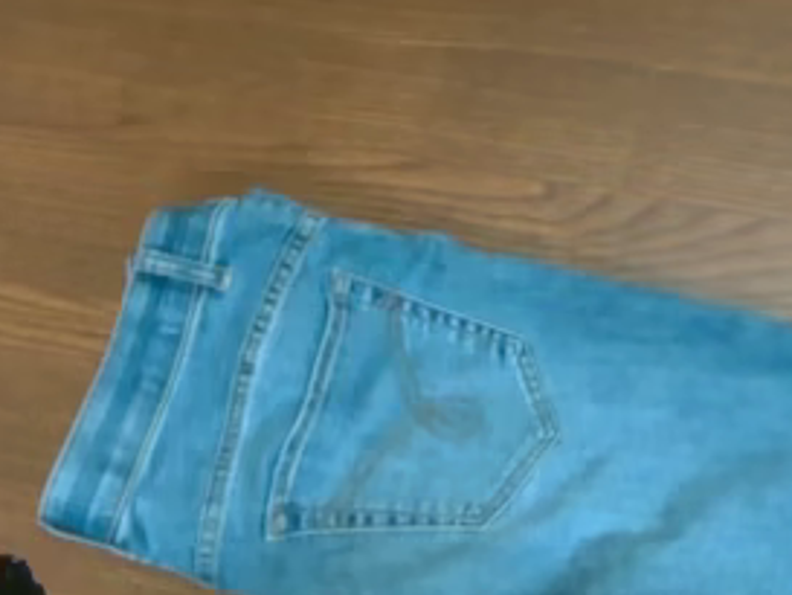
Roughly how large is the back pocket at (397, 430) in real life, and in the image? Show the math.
Real size ~ 12.8 cm
Endpoints: (305, 403), (533, 470)
Size in the image = sqrt((533 - 305)**2 + (470 - 403)**2) = 238 px
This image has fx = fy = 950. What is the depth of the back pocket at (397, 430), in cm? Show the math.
Depth = focal length * real size / size in the image = 950 * 12.8 / 238 = 51.1 cm
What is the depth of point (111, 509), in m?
0.506
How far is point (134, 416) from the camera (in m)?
0.520
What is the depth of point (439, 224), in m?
0.569
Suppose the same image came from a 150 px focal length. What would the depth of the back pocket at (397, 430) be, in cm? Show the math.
Depth = focal length * real size / size in the image = 150 * 12.8 / 238 = 8.1 cm
